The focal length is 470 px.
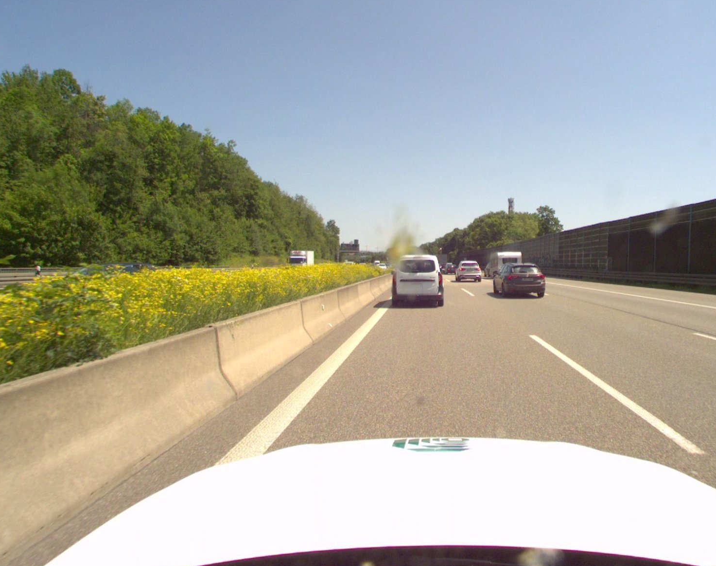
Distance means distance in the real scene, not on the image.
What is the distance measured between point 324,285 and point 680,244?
24958 mm

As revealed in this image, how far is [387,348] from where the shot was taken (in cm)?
851

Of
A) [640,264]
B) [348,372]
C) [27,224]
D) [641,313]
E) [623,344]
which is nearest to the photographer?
[348,372]

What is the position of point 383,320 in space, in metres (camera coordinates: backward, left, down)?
(-12.68, -0.76, 0.98)

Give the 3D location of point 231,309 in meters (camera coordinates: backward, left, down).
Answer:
(-6.28, 1.54, 0.32)

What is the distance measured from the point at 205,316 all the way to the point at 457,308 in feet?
35.6

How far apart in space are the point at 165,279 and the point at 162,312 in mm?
1682

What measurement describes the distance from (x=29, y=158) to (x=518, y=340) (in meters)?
60.6

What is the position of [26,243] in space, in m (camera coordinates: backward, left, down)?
(-39.91, 24.76, -3.08)

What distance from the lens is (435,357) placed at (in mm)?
7557

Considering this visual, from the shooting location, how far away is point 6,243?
128ft

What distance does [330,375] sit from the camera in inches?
266

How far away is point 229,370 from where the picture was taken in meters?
5.75

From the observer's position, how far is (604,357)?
7.05 meters

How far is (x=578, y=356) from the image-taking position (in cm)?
716

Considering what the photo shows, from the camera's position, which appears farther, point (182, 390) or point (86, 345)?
point (182, 390)

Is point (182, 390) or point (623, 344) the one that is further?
point (623, 344)

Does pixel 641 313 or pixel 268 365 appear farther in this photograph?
pixel 641 313

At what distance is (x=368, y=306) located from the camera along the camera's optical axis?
16959mm

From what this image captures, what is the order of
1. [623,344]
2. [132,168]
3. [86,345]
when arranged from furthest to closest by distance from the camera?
[132,168], [623,344], [86,345]

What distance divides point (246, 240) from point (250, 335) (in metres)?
72.3

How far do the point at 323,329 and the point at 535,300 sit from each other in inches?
444

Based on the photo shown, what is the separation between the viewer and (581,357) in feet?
23.1
